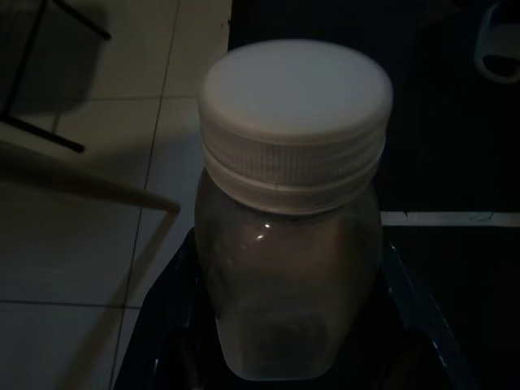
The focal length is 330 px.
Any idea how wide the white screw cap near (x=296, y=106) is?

The white screw cap near (x=296, y=106) is roughly 3.4 centimeters across.

